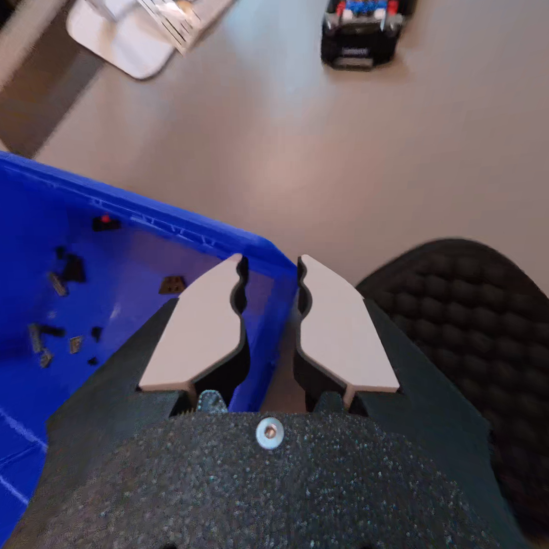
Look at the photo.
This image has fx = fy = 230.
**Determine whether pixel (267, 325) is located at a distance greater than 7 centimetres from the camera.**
yes

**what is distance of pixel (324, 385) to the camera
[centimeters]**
6.8 centimetres

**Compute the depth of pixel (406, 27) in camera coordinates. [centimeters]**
20.3 centimetres

